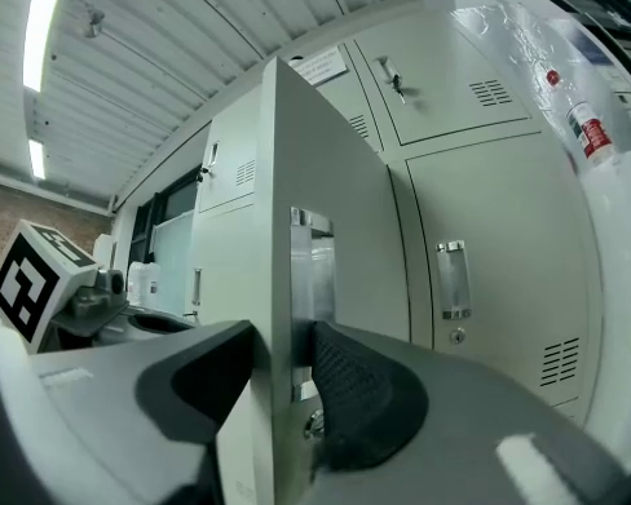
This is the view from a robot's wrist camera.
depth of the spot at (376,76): 33cm
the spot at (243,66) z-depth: 110cm
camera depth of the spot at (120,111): 110cm
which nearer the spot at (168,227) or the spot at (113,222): the spot at (168,227)
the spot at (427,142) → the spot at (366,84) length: 21cm
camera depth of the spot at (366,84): 34cm
